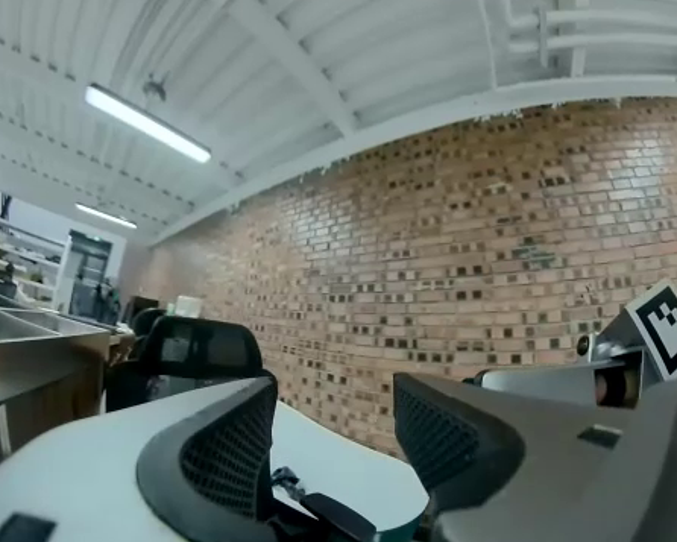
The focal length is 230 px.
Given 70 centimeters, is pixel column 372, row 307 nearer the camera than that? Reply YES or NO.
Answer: NO
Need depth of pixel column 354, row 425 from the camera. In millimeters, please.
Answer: Pixel column 354, row 425 sits about 1152 millimeters away.
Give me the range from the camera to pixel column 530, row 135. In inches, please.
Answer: Roughly 38.3 inches from the viewpoint.
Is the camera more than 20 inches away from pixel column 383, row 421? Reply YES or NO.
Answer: YES
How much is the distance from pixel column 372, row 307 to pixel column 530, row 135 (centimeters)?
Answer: Best guess: 138.3 centimeters.
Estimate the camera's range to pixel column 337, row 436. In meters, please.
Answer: Estimated at 1.155 meters.
